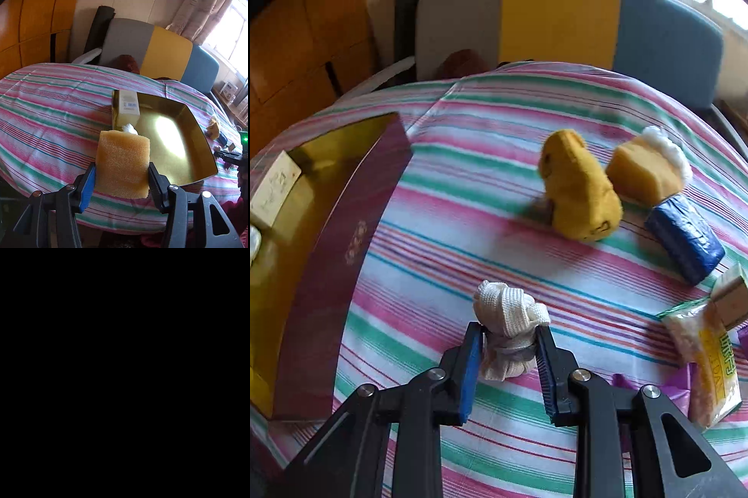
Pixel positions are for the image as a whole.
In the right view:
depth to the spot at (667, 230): 0.16 meters
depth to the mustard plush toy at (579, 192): 0.14 meters
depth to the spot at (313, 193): 0.23 meters
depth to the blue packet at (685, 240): 0.15 meters
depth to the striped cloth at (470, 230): 0.19 meters
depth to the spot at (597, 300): 0.15 meters
